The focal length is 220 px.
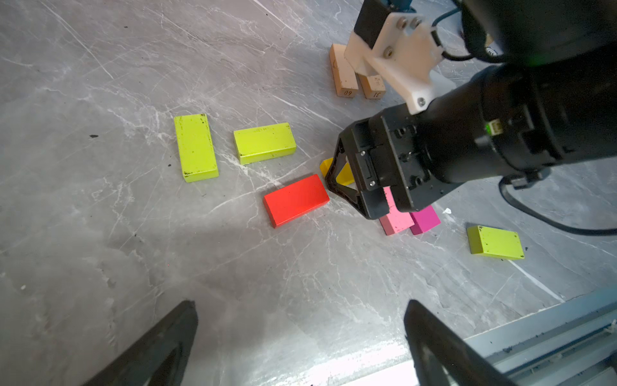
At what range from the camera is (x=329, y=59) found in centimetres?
31.2

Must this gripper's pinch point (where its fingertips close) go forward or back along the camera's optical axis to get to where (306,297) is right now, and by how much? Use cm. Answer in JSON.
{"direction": "forward", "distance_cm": 10.2}

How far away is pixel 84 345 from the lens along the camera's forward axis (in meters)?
0.151

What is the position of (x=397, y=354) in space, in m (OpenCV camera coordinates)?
(0.089, 0.142, 0.199)

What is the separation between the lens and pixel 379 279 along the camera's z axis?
0.219 metres

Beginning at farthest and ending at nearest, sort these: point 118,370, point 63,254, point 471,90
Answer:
point 63,254 → point 471,90 → point 118,370

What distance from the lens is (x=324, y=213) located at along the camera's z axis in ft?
0.753

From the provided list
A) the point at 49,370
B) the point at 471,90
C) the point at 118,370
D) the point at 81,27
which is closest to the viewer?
the point at 118,370

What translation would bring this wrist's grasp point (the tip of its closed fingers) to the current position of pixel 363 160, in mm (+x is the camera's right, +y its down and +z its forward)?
(46, -70, 60)

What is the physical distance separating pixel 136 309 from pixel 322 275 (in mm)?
151

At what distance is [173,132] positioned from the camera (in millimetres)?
219

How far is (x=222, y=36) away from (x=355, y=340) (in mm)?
354

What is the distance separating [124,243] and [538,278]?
0.451m

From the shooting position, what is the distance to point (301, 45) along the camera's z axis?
0.307 meters

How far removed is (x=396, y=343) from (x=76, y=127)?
34.9 centimetres

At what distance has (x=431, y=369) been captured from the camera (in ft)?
0.262

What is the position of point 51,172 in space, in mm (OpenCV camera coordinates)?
(-210, -13, 182)

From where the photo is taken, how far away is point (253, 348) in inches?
6.85

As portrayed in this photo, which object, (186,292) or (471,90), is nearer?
(471,90)

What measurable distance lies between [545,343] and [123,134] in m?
0.495

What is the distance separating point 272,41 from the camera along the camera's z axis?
11.65 inches

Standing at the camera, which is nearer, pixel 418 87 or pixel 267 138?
pixel 418 87

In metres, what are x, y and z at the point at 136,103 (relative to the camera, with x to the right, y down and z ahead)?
(-0.167, -0.081, 0.220)

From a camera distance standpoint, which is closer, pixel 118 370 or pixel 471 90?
pixel 118 370

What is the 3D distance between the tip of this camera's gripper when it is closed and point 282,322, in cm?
10.8

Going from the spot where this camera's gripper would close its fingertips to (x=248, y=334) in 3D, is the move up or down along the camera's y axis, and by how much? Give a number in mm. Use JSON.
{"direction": "down", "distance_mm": 60}

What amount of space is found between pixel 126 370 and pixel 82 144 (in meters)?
0.217
